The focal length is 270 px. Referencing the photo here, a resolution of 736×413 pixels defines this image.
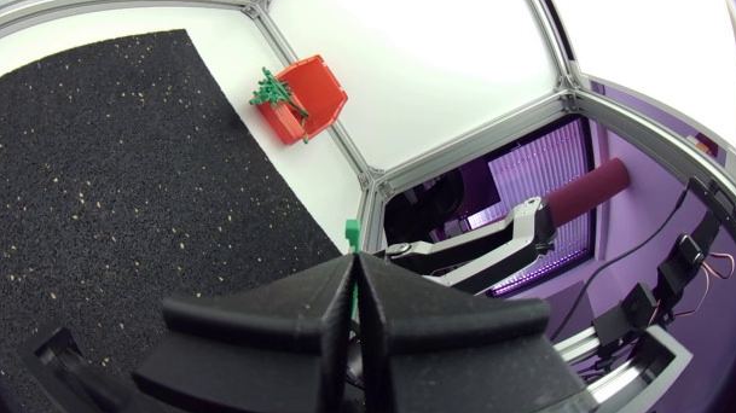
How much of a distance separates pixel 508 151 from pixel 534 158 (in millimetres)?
326

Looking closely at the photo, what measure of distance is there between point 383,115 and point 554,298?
9.142 ft

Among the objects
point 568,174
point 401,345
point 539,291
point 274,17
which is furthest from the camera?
point 539,291

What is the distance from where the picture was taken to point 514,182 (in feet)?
8.255

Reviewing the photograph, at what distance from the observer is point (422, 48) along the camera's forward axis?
2.202 ft

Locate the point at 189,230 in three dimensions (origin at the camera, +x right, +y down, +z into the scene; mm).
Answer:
(-210, 32, 273)

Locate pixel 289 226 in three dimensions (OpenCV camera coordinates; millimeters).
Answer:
(-134, 35, 455)

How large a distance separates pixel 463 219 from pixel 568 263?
221.6 cm

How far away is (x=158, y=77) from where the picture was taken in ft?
0.906

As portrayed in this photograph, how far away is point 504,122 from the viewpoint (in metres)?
0.731

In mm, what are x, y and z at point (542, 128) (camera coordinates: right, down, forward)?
(1672, -706, 2161)

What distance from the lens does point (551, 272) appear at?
297.1 centimetres

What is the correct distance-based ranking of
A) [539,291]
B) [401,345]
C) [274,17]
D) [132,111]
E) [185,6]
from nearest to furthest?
1. [401,345]
2. [132,111]
3. [185,6]
4. [274,17]
5. [539,291]

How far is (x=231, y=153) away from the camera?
38.4 cm

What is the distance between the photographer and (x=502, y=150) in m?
2.345

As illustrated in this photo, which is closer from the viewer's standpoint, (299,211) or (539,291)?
(299,211)

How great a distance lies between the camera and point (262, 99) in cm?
37.0

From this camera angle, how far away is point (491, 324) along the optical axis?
1.55 inches

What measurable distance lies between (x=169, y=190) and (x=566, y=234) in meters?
3.635

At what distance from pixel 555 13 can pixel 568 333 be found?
221.3cm

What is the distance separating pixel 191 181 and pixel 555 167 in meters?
3.017

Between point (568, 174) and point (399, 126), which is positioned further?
point (568, 174)

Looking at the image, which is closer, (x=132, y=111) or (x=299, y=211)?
(x=132, y=111)
